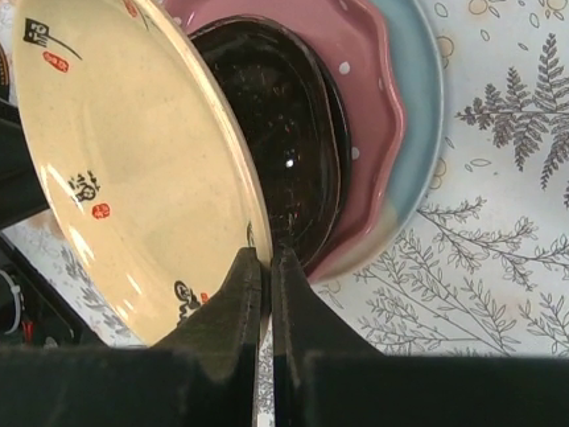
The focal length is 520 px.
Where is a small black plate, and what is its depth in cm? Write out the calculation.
Position in the image: (273, 135)
Edge pixels: (245, 18), (331, 232)
Apparent span = √((331 − 245)² + (232 − 18)²) = 231 px
Actual span ≈ 12.1 cm
Distance = focal length × actual span ÷ apparent span = 520 × 12.1 ÷ 231 = 27.2 cm
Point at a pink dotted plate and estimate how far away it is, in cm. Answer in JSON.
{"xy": [366, 42], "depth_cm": 25.7}
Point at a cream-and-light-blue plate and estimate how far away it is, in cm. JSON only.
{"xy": [425, 82], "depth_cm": 25.2}
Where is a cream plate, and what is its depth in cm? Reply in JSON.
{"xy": [128, 135], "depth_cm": 19.7}
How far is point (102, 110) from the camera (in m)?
0.200
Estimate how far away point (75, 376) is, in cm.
3.3
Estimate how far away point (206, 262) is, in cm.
18.7
